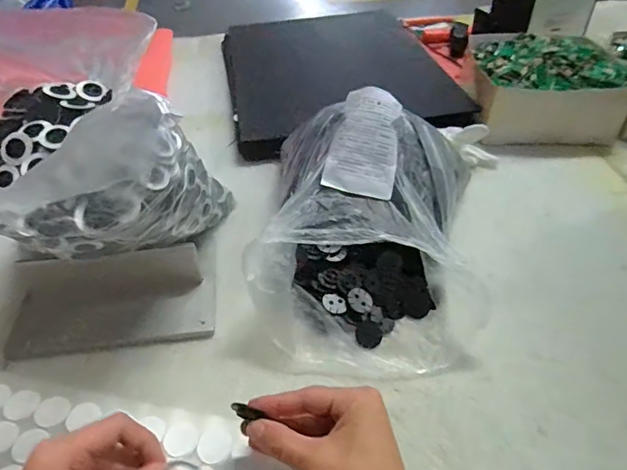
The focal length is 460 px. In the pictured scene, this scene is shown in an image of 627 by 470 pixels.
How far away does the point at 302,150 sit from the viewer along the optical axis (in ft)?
1.727

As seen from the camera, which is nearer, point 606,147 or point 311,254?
point 311,254

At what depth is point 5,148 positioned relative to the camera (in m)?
0.367

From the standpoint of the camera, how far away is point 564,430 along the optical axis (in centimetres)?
39.1

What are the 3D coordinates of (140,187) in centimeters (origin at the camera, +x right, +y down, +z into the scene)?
(-13.4, -3.7, 35.8)

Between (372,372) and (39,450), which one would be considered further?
(372,372)

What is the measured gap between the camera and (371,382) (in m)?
0.423

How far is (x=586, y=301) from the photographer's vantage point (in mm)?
480

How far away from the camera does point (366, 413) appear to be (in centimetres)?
31.2

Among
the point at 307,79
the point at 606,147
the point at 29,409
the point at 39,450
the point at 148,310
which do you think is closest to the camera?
the point at 39,450

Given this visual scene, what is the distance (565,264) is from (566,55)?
0.359 meters

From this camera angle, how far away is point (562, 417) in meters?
0.400

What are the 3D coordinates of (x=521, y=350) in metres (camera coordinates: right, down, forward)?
(0.196, 0.110, 0.442)

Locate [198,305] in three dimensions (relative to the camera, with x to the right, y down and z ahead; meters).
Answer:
(-0.121, 0.075, 0.486)

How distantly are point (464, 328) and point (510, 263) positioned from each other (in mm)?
139

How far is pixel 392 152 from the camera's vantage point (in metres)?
0.476

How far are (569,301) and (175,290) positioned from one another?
1.352ft

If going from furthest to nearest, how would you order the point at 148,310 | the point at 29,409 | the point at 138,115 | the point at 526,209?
1. the point at 526,209
2. the point at 148,310
3. the point at 29,409
4. the point at 138,115

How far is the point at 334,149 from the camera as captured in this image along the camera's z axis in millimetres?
474

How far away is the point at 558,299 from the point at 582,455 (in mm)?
164

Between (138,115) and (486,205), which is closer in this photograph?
(138,115)

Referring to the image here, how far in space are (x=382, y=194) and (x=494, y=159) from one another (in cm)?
27.6

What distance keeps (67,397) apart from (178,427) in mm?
106
